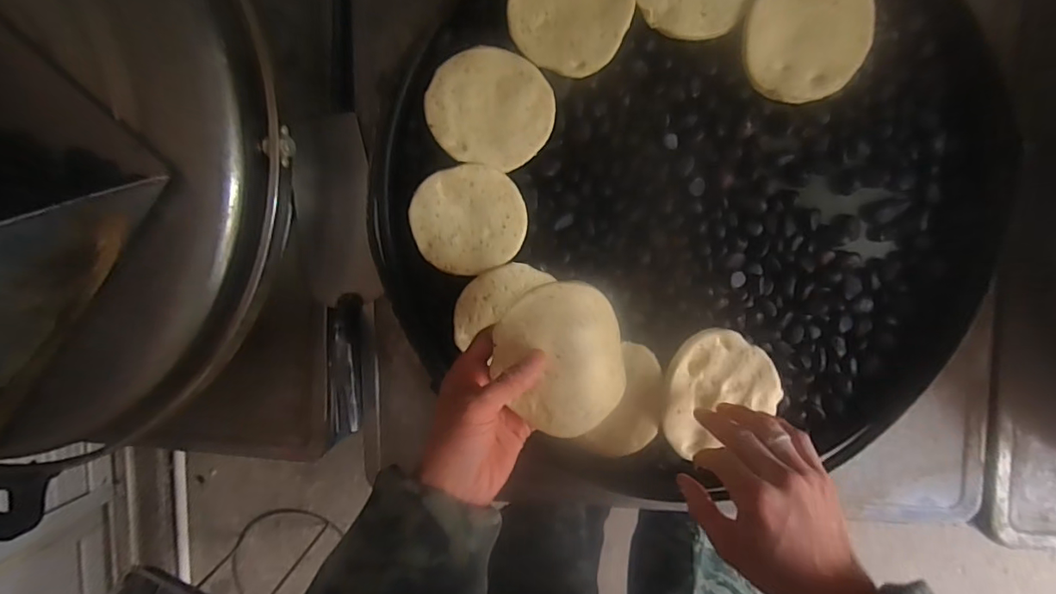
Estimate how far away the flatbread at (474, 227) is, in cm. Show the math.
Endpoints: (408, 219), (527, 219)
True size ≈ 11.3 cm
Apparent size = 527 - 408 = 119 px
Focal length ≈ 520 px
Distance from the camera = focal length · true size / apparent size = 520 · 11.3 / 119 = 49.4 cm
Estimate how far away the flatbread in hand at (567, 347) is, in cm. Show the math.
Endpoints: (559, 281), (559, 438)
True size ≈ 12.0 cm
Apparent size = 438 - 281 = 157 px
Distance from the camera = focal length · true size / apparent size = 520 · 12.0 / 157 = 39.7 cm
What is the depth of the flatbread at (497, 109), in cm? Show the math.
Endpoints: (423, 108), (555, 108)
True size ≈ 12.5 cm
Apparent size = 555 - 423 = 132 px
Distance from the camera = focal length · true size / apparent size = 520 · 12.5 / 132 = 49.2 cm
